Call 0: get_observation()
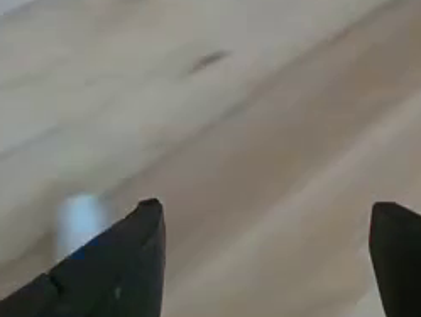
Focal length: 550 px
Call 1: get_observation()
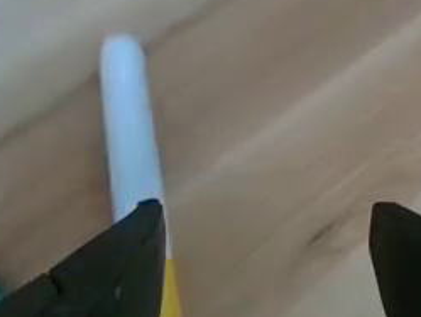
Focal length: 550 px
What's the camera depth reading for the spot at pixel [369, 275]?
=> 15.4 cm
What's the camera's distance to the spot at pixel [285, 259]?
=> 14.5 cm
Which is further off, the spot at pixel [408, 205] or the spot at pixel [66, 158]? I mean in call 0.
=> the spot at pixel [408, 205]
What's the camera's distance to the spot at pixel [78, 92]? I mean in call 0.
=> 14.7 cm
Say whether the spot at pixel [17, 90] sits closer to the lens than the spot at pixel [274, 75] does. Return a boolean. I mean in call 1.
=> true
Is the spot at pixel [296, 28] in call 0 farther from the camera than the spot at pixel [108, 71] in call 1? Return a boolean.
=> true
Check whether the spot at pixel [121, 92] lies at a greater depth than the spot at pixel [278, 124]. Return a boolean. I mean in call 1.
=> false
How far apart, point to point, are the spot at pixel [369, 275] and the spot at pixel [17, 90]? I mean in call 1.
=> 10.4 cm
